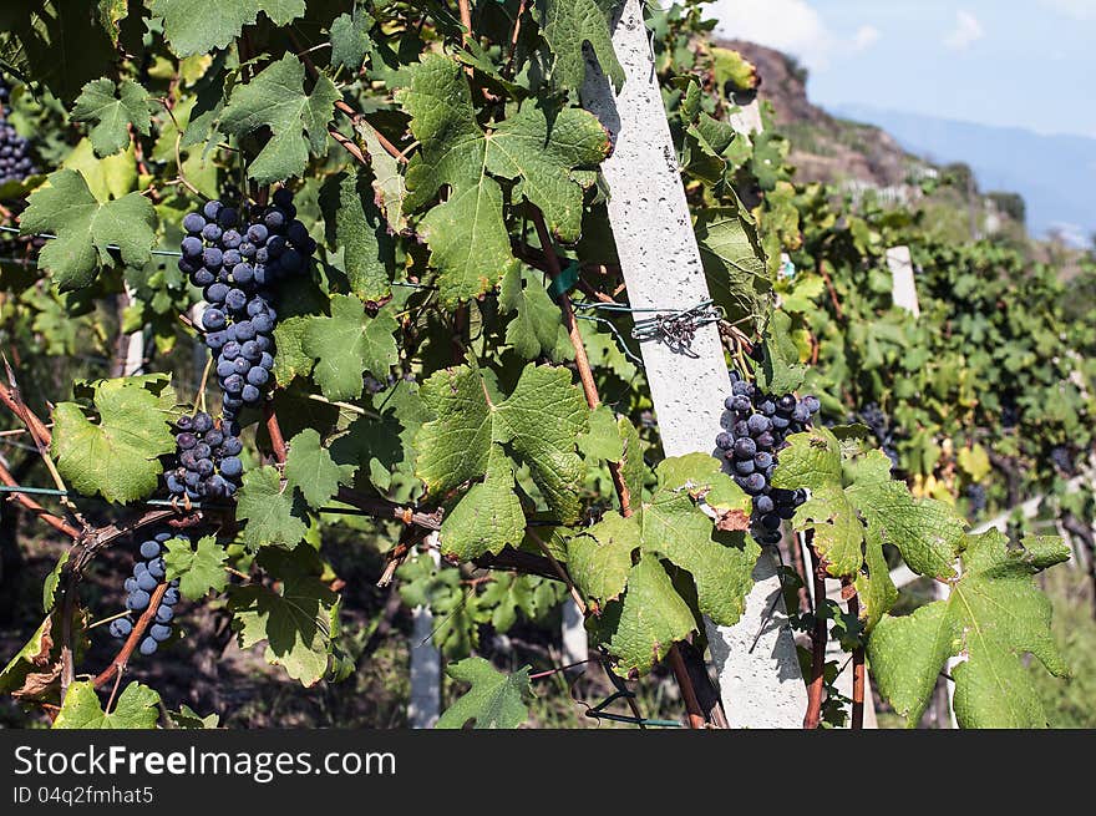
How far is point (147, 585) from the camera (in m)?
1.622
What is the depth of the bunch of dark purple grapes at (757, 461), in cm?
147.1
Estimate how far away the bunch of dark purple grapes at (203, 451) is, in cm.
154.6
